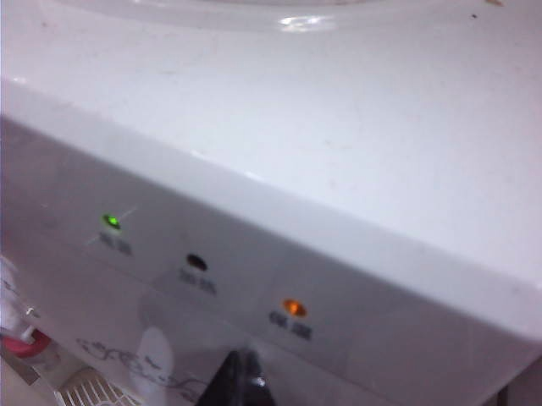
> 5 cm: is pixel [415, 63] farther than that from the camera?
Yes
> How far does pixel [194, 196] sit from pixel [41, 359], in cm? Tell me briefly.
The distance of pixel [41, 359] from pixel [194, 196] is about 24.5 cm.
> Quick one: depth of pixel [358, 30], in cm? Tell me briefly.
From the lens, pixel [358, 30] is about 12.1 cm away.
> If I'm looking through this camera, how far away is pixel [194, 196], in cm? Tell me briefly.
Seen from the camera, pixel [194, 196] lies at a depth of 7.4 cm.
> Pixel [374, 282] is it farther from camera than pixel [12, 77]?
No
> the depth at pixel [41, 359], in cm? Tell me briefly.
From where the picture was taken, pixel [41, 359] is about 24.9 cm away.
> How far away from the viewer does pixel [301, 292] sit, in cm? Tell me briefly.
From where the picture was taken, pixel [301, 292] is about 7.5 cm away.
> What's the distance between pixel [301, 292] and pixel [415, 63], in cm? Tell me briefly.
The Euclidean distance from pixel [301, 292] to pixel [415, 63] measures 7.3 cm.
